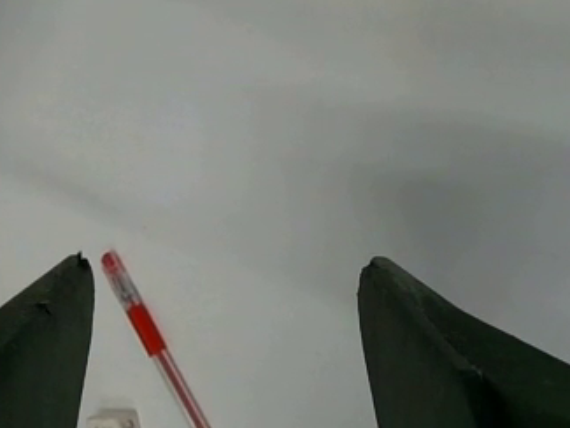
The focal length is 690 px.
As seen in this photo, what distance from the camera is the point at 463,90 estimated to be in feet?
0.932

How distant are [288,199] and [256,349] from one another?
0.269 feet

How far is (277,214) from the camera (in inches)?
13.47

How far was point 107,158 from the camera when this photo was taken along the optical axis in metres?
0.403

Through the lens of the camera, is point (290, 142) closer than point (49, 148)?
Yes

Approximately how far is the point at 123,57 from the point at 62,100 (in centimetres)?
6.1

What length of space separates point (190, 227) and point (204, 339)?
0.062 m

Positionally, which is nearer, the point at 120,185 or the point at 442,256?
the point at 442,256

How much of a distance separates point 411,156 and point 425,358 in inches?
8.10

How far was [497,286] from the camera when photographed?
0.288 meters

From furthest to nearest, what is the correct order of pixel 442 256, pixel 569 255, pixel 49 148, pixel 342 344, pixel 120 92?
pixel 49 148
pixel 120 92
pixel 342 344
pixel 442 256
pixel 569 255

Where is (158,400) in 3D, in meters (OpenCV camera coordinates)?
(-0.074, 0.108, 0.404)

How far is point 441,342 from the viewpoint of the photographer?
0.098 metres

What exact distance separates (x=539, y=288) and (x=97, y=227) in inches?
10.01

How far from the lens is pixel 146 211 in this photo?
1.282 feet

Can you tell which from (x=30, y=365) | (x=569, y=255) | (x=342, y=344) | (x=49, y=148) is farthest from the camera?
(x=49, y=148)

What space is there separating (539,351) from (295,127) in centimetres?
24.4

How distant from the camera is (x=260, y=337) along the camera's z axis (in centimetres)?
35.8

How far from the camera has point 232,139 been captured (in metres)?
0.351

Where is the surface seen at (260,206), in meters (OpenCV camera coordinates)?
(-0.013, -0.004, 0.347)

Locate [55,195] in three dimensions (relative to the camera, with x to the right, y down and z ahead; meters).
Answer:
(-0.147, -0.012, 0.433)

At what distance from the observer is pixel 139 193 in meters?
0.392

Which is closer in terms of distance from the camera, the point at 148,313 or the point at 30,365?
the point at 30,365
